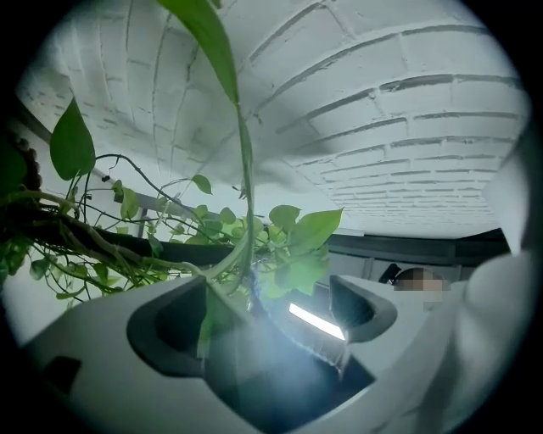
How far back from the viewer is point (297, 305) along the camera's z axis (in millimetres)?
2263

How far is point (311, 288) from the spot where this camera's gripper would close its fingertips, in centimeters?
23.2

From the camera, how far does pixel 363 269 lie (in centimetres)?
158.4

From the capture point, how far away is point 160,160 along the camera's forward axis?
0.45m

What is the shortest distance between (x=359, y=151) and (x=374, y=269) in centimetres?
201.2

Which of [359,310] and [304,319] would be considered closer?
[359,310]

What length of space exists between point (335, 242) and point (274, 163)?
7.896 feet

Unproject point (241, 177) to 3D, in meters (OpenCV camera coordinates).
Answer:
(-0.120, -0.167, 0.529)

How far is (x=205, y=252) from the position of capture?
15.67 inches

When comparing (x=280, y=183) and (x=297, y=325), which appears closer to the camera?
(x=280, y=183)

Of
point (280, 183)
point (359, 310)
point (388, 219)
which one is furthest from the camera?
point (388, 219)

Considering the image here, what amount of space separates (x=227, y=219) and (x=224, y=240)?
130mm

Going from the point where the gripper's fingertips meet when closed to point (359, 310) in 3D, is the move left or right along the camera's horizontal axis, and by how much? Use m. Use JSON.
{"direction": "right", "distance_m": 0.055}

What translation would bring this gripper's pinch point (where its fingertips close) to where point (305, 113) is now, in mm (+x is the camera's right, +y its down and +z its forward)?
(56, -240, 79)

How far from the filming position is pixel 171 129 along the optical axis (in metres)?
0.26

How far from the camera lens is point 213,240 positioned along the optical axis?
47.5 centimetres

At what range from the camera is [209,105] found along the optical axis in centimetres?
19.1

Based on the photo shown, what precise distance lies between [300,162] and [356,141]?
16.1 cm

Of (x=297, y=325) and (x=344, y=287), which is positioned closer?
(x=344, y=287)

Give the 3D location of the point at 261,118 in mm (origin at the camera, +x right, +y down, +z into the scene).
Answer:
(-15, -196, 218)

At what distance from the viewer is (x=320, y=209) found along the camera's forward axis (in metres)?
0.84

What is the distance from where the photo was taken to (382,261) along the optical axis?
1418 mm

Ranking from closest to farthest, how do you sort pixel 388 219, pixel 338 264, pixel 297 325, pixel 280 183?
pixel 280 183, pixel 388 219, pixel 338 264, pixel 297 325

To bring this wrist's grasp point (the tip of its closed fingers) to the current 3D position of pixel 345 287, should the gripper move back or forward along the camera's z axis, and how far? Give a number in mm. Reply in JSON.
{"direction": "back", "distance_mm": 27}

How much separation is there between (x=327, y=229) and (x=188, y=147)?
0.51 meters

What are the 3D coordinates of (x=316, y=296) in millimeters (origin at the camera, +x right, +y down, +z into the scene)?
(955, 1637, 2291)

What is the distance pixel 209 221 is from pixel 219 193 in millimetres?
405
